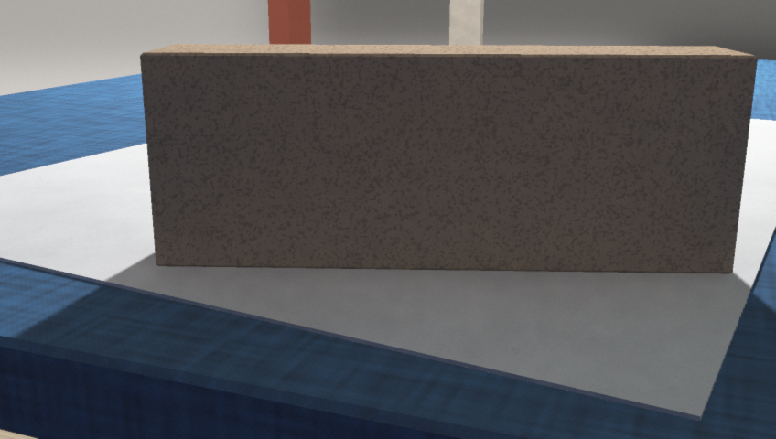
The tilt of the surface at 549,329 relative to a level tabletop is 0 deg.
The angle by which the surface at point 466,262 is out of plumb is 0 deg.
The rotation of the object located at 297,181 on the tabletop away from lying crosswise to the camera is 2 deg.
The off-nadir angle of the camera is 74 deg.
